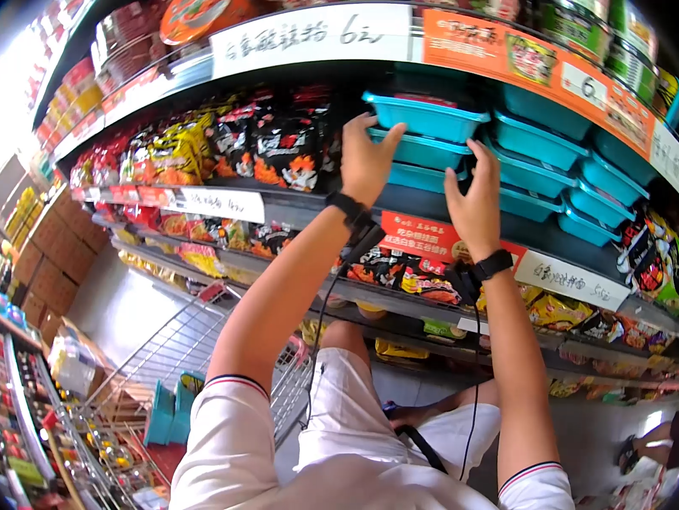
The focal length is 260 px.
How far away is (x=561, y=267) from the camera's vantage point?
0.33 meters

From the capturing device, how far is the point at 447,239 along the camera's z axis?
39.5 cm

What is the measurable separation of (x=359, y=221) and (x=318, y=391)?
475 mm

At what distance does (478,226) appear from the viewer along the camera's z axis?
30.7 centimetres

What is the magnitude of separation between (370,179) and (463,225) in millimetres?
137

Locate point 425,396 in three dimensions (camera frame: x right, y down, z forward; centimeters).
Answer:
(39.5, 63.8, 101.7)

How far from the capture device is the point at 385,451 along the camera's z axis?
17.69 inches

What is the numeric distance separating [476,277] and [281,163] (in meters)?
0.37

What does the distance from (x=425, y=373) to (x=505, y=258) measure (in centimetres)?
86.3

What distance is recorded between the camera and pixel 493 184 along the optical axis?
0.30 meters

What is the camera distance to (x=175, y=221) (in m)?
0.82

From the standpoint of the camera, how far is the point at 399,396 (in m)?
1.06

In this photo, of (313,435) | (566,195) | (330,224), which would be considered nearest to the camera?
(330,224)

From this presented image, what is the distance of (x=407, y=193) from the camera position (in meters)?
0.45

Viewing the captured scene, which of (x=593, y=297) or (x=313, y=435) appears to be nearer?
(x=593, y=297)

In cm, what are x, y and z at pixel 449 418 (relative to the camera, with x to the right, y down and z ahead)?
(30.4, 44.0, 56.6)

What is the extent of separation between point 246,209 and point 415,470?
59.3cm

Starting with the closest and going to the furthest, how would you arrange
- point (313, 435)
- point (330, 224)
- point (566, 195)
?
point (330, 224) < point (566, 195) < point (313, 435)

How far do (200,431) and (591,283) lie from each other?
2.052 ft

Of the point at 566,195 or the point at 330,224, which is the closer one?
the point at 330,224

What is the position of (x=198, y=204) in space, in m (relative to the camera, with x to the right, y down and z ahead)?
(-0.336, -0.127, 0.554)

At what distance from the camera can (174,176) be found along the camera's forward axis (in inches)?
20.68
